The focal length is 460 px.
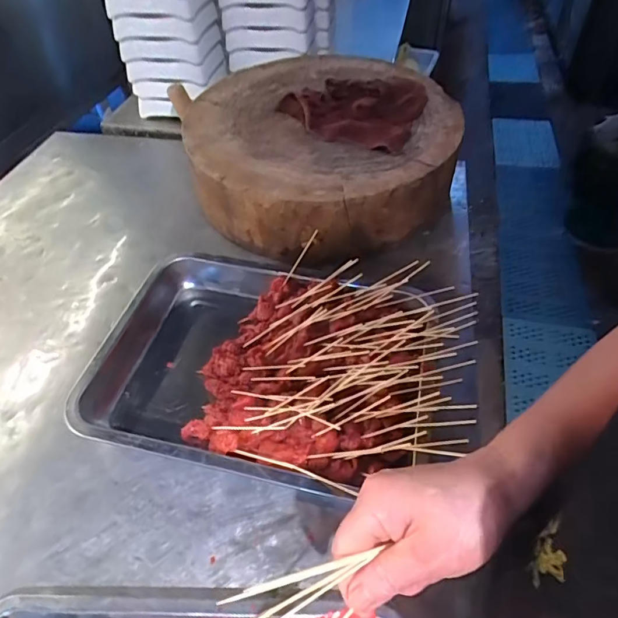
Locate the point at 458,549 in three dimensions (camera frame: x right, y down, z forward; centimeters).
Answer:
(8.0, 12.9, 24.9)

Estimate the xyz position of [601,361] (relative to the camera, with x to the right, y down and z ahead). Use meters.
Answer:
(0.201, 0.036, 0.318)

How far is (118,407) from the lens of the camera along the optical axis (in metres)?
0.500

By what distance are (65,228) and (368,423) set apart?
1.821 feet

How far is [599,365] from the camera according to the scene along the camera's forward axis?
31.6 centimetres

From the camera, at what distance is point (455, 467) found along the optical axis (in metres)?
0.272

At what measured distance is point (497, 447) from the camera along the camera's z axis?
28.3cm

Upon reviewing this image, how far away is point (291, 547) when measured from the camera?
1.348 feet

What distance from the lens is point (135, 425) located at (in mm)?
483

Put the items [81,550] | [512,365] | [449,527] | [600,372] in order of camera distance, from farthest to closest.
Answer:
[512,365], [81,550], [600,372], [449,527]

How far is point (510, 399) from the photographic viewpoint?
132.6 cm

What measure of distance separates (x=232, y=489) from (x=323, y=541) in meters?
0.098

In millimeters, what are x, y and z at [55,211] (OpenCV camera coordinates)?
(-405, -156, 740)

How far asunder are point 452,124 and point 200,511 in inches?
22.58

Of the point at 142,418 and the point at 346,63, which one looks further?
the point at 346,63

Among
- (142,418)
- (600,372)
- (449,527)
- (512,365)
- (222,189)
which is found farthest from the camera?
(512,365)

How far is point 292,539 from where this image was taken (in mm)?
416

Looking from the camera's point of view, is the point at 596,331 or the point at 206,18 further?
the point at 596,331

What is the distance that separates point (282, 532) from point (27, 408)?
308 millimetres

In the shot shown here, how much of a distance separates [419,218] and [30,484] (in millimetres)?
547

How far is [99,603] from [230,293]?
1.161ft

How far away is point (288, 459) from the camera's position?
42.0 centimetres
